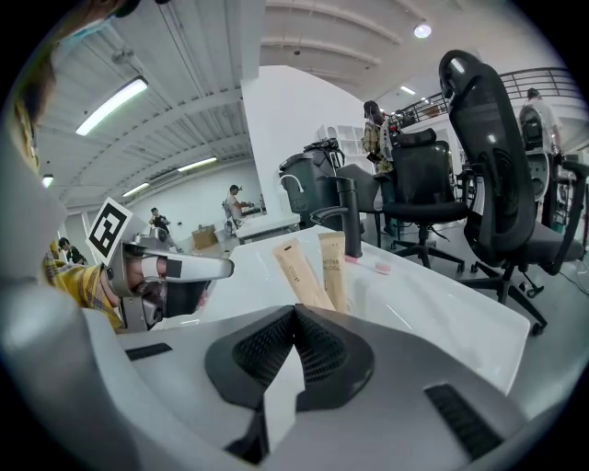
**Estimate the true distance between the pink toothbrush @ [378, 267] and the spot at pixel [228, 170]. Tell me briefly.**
About 4.99 m.

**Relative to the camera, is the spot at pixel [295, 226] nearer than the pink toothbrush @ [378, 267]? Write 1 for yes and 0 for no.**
0

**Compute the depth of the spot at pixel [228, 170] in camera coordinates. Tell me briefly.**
About 4.06 m.

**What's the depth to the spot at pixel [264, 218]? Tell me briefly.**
The depth is 1.27 m.

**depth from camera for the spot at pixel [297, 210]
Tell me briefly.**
It's roughly 1.46 m from the lens.

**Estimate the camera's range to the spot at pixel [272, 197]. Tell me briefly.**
Depth: 1.73 m.

